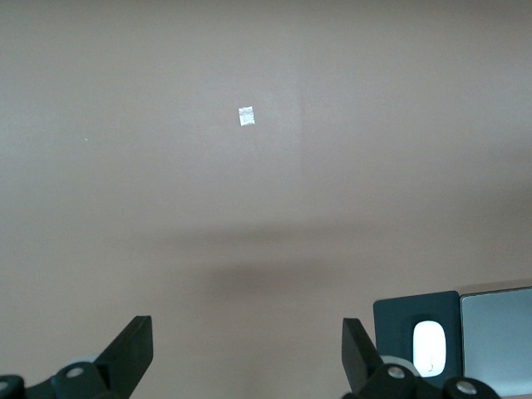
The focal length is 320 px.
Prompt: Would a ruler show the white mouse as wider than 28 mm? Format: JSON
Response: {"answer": true}

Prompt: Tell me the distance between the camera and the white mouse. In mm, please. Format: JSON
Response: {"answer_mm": 589}

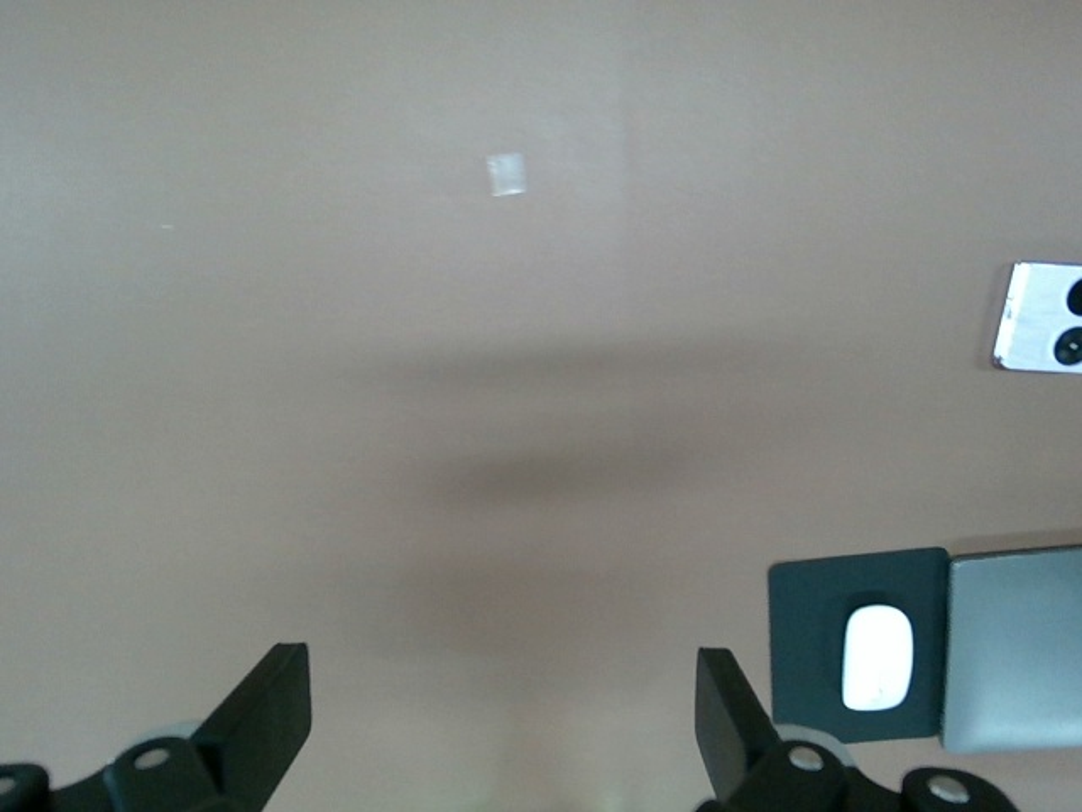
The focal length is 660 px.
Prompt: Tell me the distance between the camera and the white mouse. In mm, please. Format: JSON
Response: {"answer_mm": 597}

